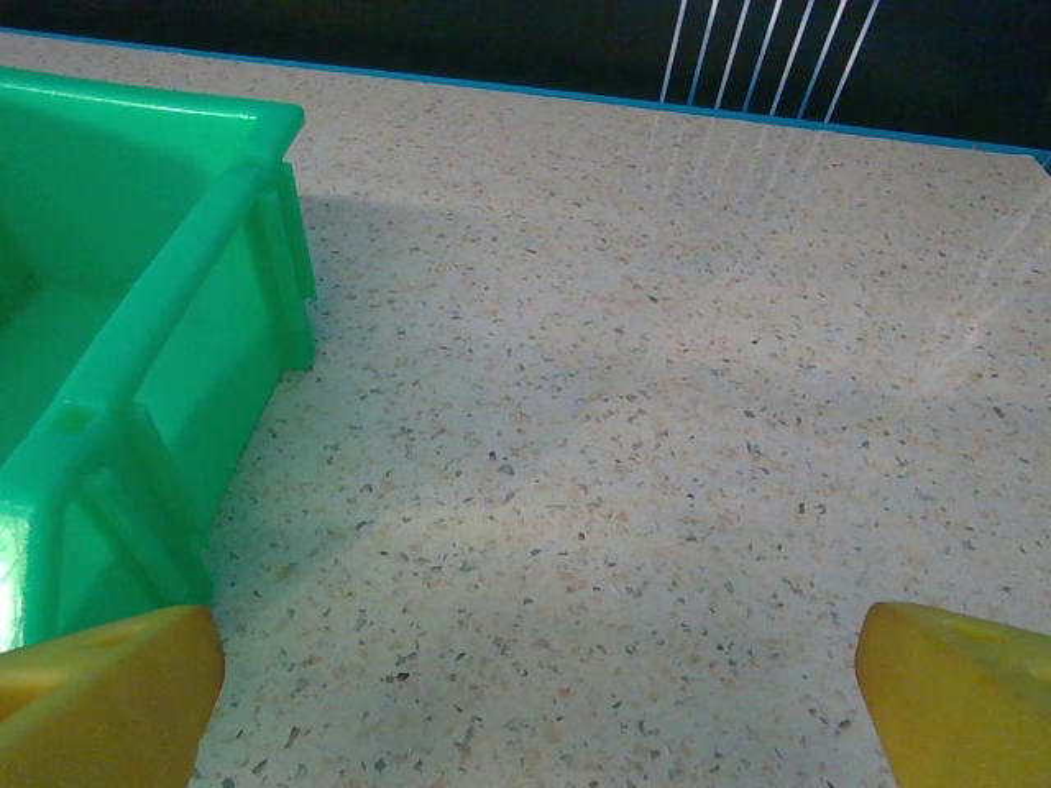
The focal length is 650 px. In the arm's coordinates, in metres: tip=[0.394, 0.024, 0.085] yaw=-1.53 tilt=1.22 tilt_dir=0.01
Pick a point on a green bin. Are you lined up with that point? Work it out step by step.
Green bin: pixel (115, 345)
Where the gripper would land if lowered straight down: (505, 774)
Error right in the image ≈ -0.081 m
Error up in the image ≈ 0.052 m
Image right, in the arm's axes = (cos(yaw), sin(yaw)) = (cos(-1.53), sin(-1.53)) = (0.041, -0.999)
Image up, in the arm's axes = (-sin(yaw), cos(yaw)) = (0.999, 0.041)
Move = error right * image right + error up * image up = -0.081 * (0.041, -0.999) + 0.052 * (0.999, 0.041) = (0.049, 0.083) m
Target = tip + move = (0.394, 0.024) + (0.049, 0.083) = (0.443, 0.107) m
Length of the move = sqrt(0.049^2 + 0.083^2) = 0.096 m
Lined up (within 0.02 m)? 0.096 >= 0.02, so no
